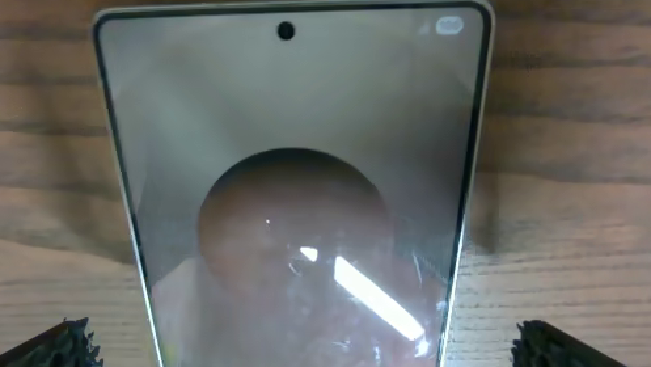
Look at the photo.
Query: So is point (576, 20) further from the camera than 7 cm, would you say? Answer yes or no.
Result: yes
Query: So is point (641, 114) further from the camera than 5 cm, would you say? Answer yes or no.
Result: yes
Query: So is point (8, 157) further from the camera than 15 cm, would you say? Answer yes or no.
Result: no
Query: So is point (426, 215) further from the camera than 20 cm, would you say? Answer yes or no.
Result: no
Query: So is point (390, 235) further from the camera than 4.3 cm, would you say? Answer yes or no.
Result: yes
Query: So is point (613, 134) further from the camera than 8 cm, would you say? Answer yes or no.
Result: yes
